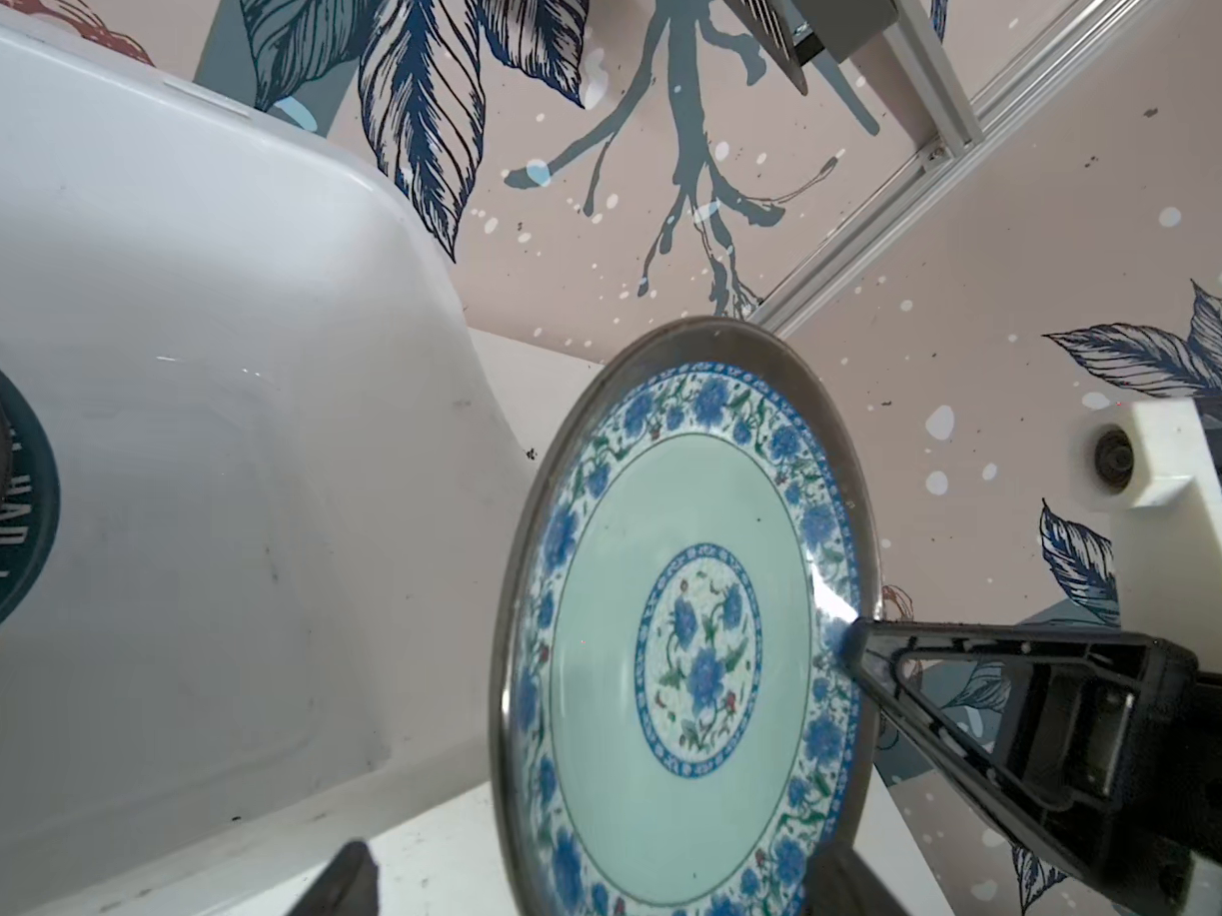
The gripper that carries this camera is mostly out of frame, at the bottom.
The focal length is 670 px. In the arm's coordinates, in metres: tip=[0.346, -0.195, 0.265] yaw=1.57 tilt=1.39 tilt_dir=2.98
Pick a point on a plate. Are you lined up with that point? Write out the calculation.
Plate: pixel (683, 719)
Going straight down, the gripper lands: below the image
Error right in the image ~ 0.046 m
Error up in the image ~ 0.048 m
Image right, in the arm's axes = (cos(yaw), sin(yaw)) = (cos(1.57), sin(1.57)) = (0.001, 1.000)
Image up, in the arm's axes = (-sin(yaw), cos(yaw)) = (-1.000, 0.001)
Move = error right * image right + error up * image up = 0.046 * (0.001, 1.000) + 0.048 * (-1.000, 0.001) = (-0.048, 0.046) m
Goal = tip + move = (0.346, -0.195) + (-0.048, 0.046) = (0.298, -0.149) m
Distance to move = sqrt((-0.048)**2 + 0.046**2) = 0.066 m
Lined up (within 0.02 m)? 0.066 >= 0.02, so no
